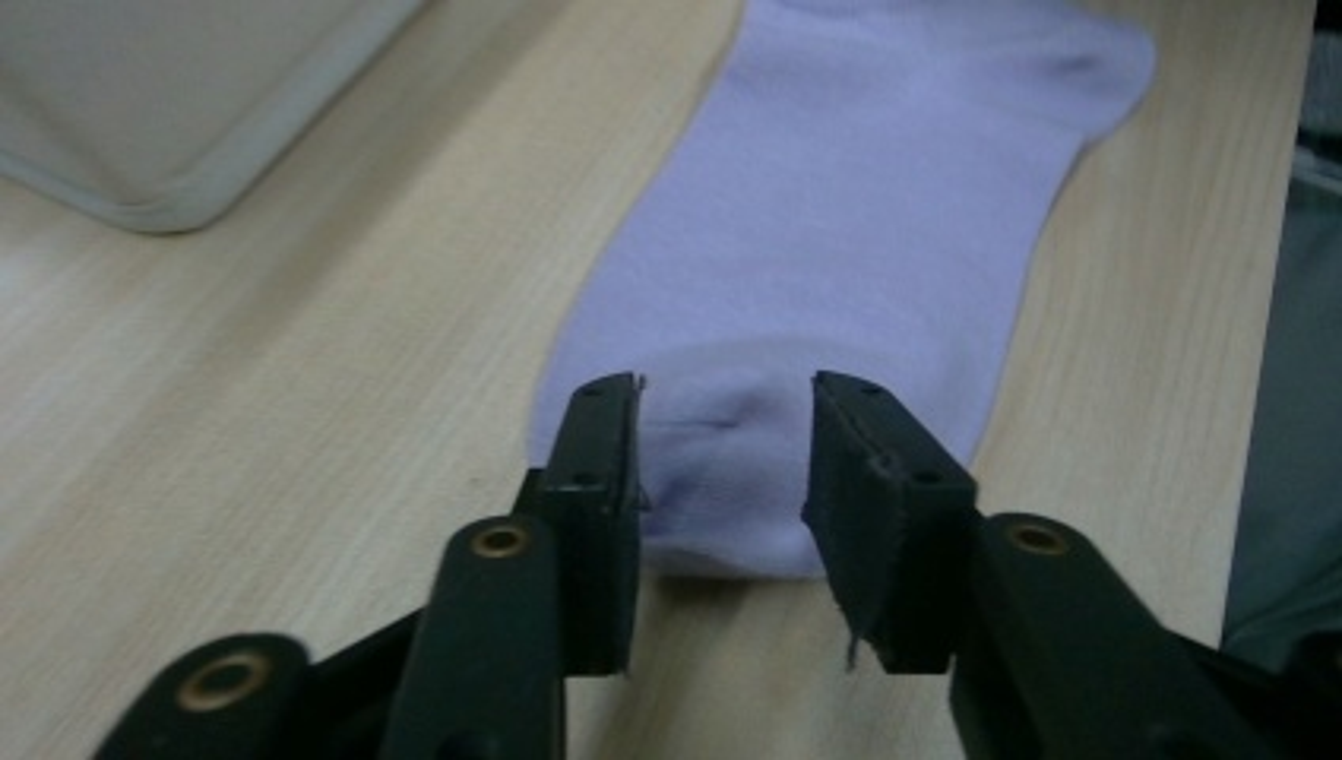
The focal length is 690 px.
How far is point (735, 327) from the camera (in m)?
0.137
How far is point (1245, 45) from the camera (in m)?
0.180
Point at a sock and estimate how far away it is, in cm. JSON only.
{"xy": [821, 245], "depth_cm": 14.8}
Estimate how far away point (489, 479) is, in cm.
12.3
